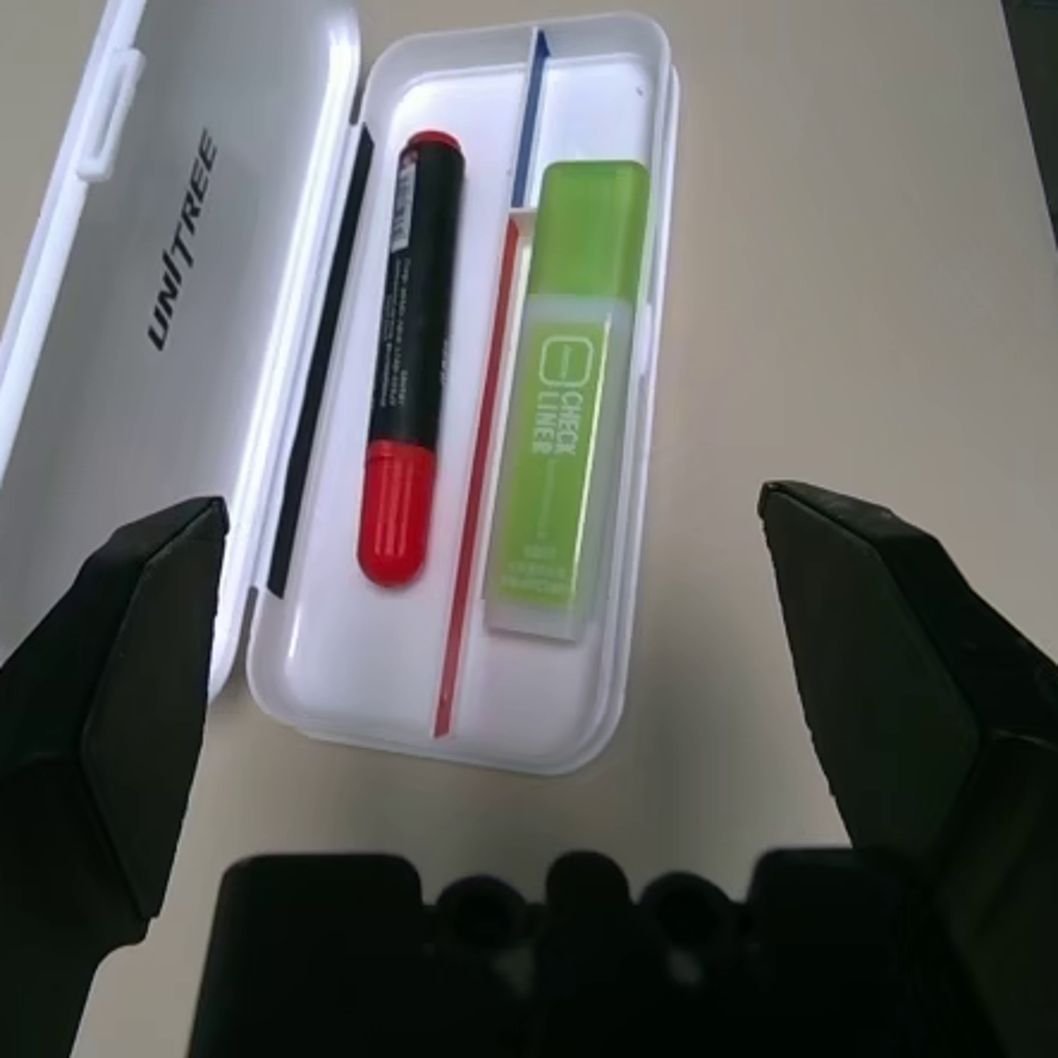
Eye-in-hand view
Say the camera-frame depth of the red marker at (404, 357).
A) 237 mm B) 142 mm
A) 237 mm
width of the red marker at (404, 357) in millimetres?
17 mm.
